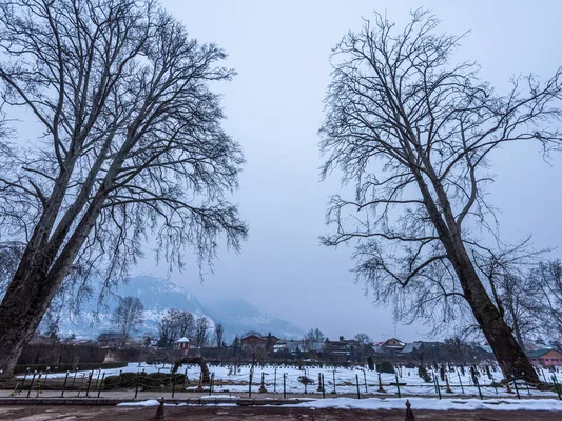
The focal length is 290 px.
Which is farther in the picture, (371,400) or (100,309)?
(100,309)

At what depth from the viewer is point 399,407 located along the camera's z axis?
6197 millimetres

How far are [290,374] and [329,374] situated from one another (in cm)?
535

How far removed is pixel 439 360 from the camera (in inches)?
2470

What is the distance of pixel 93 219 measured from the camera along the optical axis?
9.77 meters

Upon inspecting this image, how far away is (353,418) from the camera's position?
17.0ft

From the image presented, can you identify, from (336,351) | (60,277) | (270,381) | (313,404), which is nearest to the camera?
(313,404)

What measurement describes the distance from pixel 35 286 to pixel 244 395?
8342 millimetres

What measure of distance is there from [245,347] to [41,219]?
247 feet

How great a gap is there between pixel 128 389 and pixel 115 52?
601 inches

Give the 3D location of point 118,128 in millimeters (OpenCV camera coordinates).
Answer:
(-6638, -3341, 11750)

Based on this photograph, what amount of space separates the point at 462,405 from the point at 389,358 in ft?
203

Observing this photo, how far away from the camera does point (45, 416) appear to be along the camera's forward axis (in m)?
5.26

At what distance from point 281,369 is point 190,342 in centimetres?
4102

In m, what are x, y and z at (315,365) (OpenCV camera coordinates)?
(5.81, 26.03, 48.47)

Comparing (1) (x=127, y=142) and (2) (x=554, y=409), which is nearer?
(2) (x=554, y=409)

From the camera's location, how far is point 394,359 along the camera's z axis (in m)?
59.4

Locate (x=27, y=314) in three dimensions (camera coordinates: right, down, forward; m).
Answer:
(-6.90, 2.83, 7.81)

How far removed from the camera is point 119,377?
55.2ft

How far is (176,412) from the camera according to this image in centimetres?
585

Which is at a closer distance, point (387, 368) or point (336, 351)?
point (387, 368)

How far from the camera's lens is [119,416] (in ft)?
17.3

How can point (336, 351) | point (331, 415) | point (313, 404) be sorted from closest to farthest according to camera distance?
point (331, 415), point (313, 404), point (336, 351)
